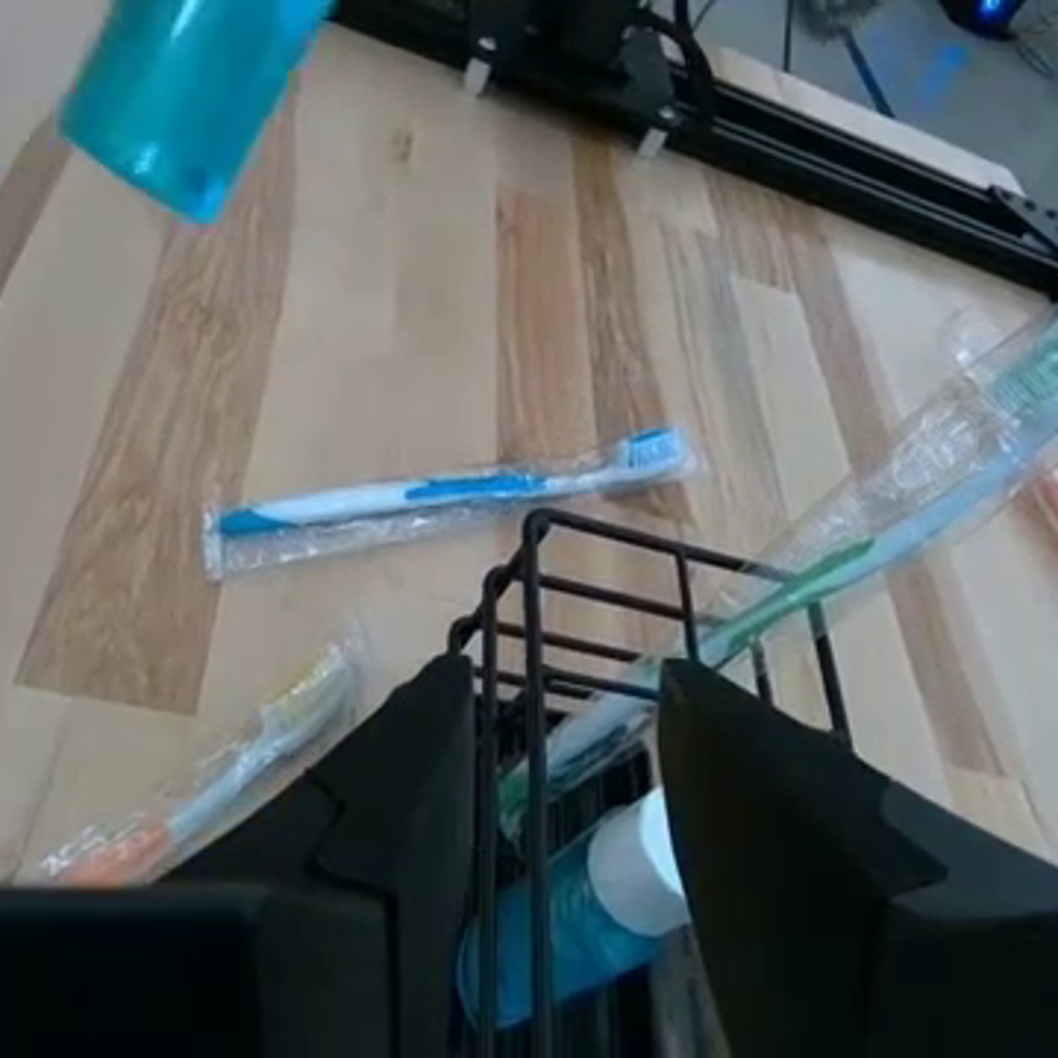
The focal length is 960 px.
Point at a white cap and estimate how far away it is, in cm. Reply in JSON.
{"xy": [630, 850], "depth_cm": 16.8}
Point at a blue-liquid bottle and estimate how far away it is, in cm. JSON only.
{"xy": [192, 60], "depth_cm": 14.5}
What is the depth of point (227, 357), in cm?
33.6
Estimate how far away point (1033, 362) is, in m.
0.181
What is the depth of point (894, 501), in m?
0.195
